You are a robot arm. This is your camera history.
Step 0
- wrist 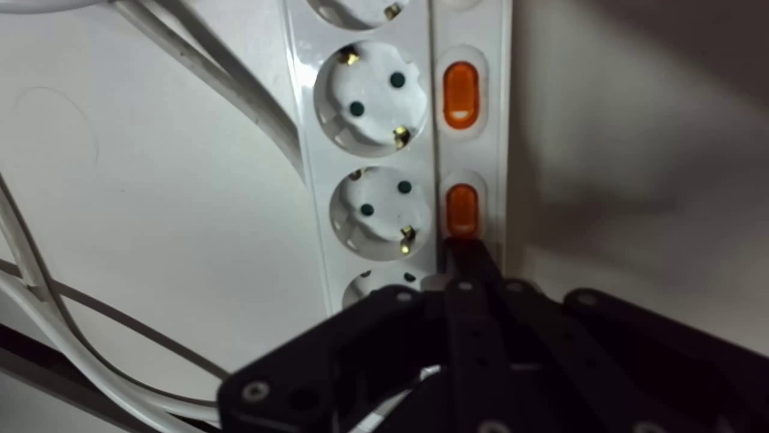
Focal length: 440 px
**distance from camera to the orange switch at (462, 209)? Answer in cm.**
16.5 centimeters

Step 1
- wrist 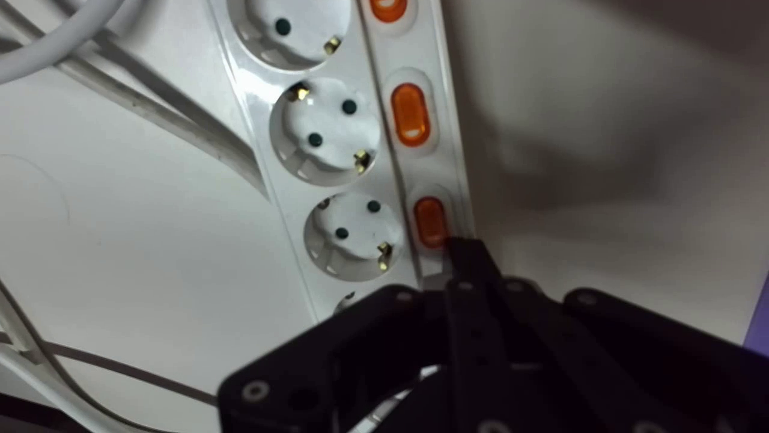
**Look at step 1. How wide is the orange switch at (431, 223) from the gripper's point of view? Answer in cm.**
1.2 centimeters

